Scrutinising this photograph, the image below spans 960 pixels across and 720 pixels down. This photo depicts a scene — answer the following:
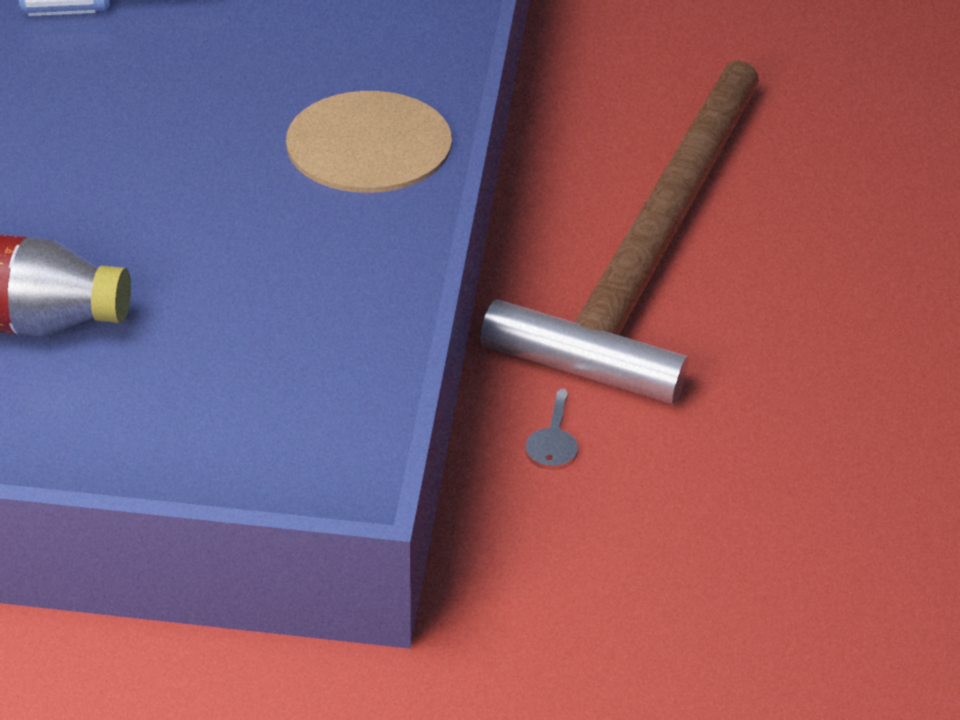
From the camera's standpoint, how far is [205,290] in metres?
0.971

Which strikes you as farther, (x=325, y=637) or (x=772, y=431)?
(x=772, y=431)

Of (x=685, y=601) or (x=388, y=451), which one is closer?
(x=685, y=601)

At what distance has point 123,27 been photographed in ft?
3.837

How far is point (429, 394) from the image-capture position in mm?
810

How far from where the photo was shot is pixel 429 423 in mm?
795

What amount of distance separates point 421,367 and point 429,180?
0.168 metres

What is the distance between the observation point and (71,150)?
3.494ft

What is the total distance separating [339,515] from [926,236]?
41.1cm

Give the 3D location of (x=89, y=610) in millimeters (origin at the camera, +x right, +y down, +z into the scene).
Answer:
(-183, 117, 802)

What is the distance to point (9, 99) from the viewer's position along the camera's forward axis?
1104 millimetres

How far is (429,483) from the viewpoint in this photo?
80.7 cm

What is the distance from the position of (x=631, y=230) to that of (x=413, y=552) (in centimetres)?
30.2

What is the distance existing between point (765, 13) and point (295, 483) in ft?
1.800

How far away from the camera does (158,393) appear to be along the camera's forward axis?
35.76 inches

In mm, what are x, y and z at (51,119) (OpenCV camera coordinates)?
(-272, -153, 1089)

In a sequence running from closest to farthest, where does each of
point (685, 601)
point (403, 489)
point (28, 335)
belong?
point (403, 489) → point (685, 601) → point (28, 335)
